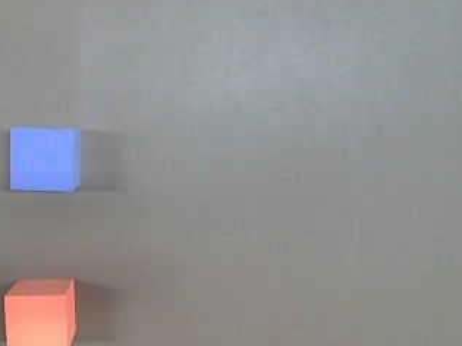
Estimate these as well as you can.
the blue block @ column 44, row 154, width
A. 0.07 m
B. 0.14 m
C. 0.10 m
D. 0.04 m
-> A
